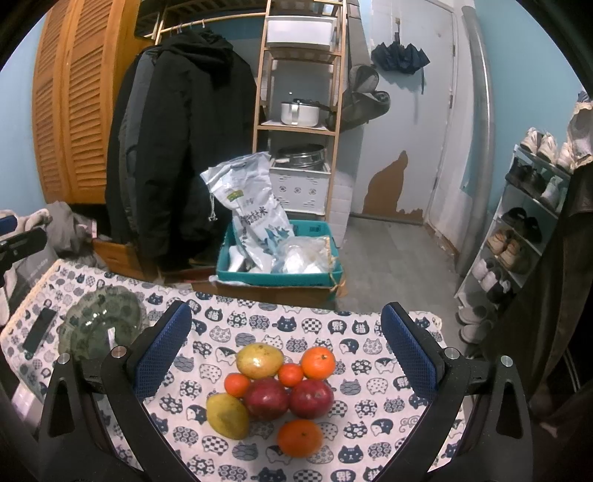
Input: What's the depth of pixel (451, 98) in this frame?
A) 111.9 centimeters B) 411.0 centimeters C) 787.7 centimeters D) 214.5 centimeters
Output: A
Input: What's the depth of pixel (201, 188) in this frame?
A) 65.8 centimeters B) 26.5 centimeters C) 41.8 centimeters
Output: A
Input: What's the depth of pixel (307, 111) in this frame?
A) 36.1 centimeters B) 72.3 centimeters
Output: B
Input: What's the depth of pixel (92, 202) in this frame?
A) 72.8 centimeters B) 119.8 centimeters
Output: A
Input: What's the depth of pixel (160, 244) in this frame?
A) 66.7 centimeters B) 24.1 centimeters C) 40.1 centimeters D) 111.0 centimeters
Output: A
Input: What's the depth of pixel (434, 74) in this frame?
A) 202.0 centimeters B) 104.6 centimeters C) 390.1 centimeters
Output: B
